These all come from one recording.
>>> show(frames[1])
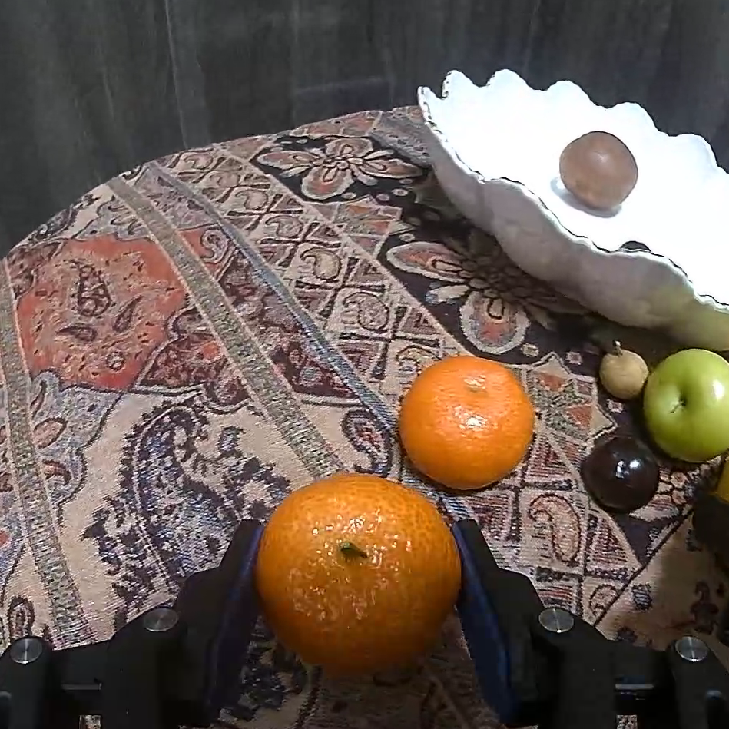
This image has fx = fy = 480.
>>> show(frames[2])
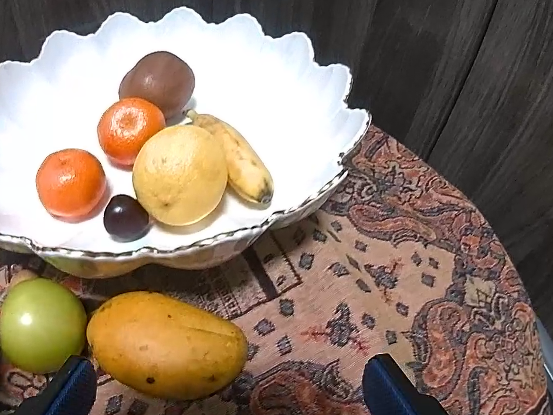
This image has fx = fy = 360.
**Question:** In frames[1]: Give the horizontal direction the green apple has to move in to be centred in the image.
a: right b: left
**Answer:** b: left

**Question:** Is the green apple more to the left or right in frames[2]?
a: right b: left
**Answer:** b: left

